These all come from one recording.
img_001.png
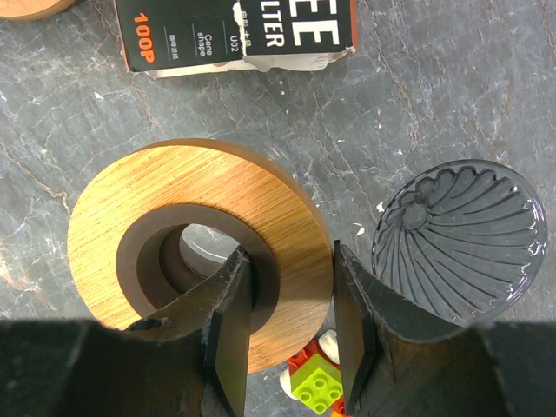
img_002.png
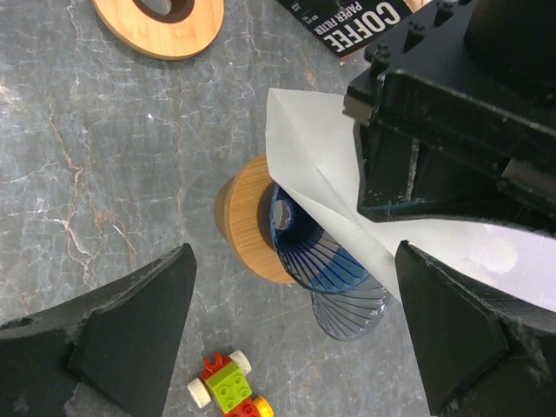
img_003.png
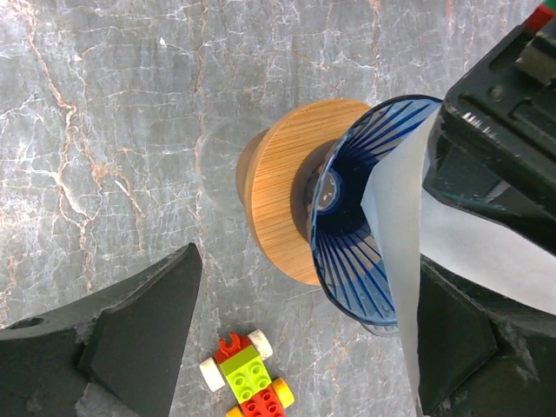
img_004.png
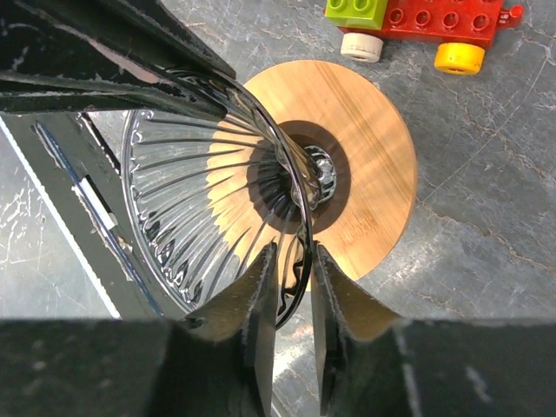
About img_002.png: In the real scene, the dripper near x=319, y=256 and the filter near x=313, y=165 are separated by 12.0 cm, point to point.
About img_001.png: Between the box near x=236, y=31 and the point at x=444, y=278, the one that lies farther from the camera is the point at x=444, y=278.
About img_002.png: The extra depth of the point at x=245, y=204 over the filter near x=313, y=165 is 10.4 cm.
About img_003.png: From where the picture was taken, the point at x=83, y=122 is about 27.1 cm away.
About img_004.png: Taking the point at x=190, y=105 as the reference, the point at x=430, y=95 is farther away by 11.5 cm.
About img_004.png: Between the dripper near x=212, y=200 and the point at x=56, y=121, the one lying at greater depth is the point at x=56, y=121.
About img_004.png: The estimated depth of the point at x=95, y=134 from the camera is 42.0 cm.
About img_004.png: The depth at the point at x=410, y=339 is 3.2 cm.
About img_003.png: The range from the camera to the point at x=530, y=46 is 7.8 cm.
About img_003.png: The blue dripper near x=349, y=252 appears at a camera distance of 18.8 cm.
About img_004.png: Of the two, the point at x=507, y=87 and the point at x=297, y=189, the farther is the point at x=507, y=87.
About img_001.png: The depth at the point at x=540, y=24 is 26.5 cm.
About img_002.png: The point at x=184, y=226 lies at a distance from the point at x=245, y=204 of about 14.7 cm.
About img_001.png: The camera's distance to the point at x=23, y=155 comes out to 28.5 cm.
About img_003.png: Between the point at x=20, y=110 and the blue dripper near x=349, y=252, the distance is 23.3 cm.
